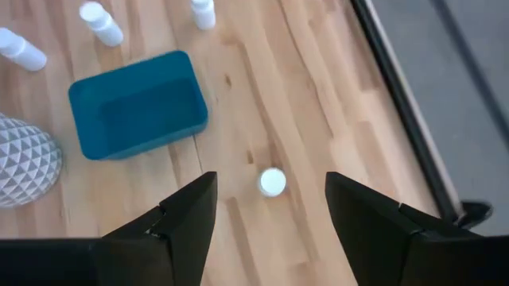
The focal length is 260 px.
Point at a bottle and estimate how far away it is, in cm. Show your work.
Position in the image: (103, 26)
Opposite edges: (93, 30), (111, 15)
Apparent size = √((111 − 93)² + (30 − 15)²) = 23 px
Physical size ≈ 3.7 cm
Depth = focal length × physical size / apparent size = 260 × 3.7 / 23 = 41.8 cm
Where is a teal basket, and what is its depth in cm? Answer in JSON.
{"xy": [138, 106], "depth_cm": 44.6}
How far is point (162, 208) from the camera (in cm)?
7.2
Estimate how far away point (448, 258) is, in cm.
4.9
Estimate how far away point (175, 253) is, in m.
0.062
